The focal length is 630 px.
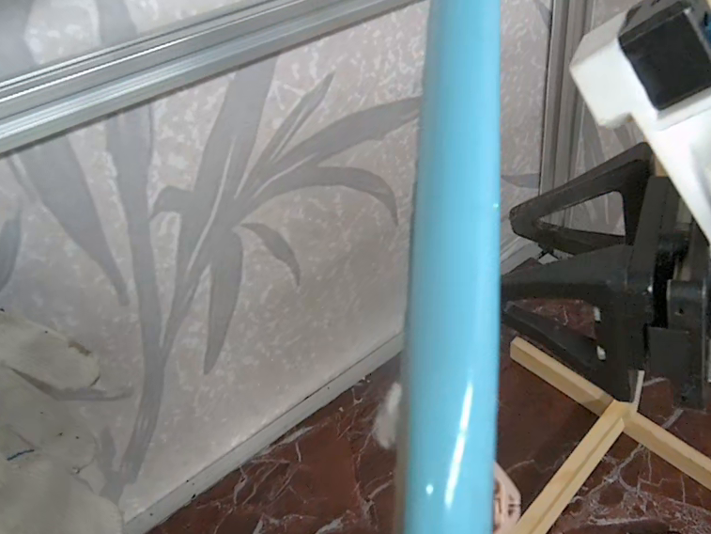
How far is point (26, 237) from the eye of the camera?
0.48m

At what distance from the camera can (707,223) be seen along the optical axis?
0.713 ft

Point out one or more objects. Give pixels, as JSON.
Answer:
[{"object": "blue hanger", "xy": [455, 268]}]

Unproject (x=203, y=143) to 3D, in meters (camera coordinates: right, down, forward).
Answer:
(-0.117, -0.093, 0.520)

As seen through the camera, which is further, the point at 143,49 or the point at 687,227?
the point at 143,49

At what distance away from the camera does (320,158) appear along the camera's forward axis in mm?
595

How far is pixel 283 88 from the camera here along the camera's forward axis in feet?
1.76

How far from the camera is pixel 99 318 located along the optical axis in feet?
1.77

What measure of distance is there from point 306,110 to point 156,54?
16.2 cm

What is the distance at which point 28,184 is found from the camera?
462mm

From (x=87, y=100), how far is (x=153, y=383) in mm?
267

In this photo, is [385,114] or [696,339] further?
[385,114]

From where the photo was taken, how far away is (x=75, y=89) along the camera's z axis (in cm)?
41.1

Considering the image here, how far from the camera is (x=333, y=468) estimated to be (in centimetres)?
63.9

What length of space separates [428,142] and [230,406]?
62.0cm

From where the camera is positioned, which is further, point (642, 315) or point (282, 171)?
point (282, 171)

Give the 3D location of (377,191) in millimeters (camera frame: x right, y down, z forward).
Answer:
(26, -74, 656)

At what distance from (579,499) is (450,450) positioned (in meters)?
0.57
